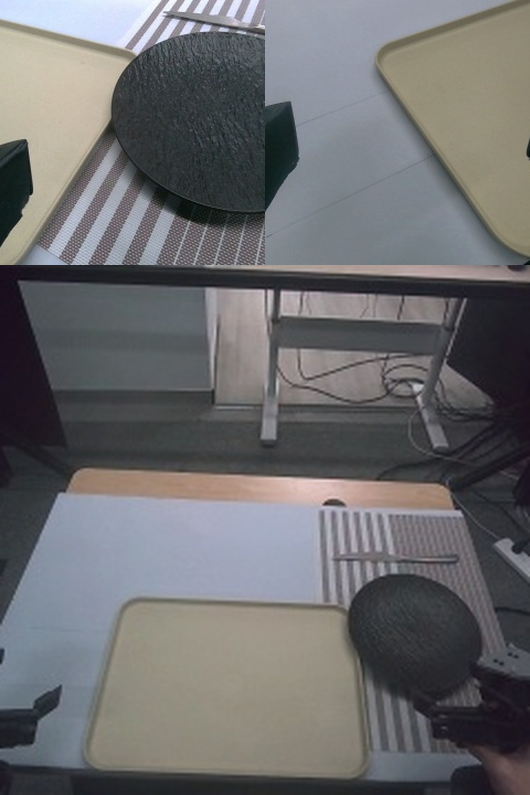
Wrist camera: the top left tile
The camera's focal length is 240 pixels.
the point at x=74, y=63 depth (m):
0.308
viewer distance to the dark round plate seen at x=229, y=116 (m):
0.234
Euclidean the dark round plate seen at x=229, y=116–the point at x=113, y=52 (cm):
16.2
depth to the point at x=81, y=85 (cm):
28.7
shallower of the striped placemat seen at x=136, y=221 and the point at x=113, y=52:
striped placemat seen at x=136, y=221
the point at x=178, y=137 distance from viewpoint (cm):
22.2
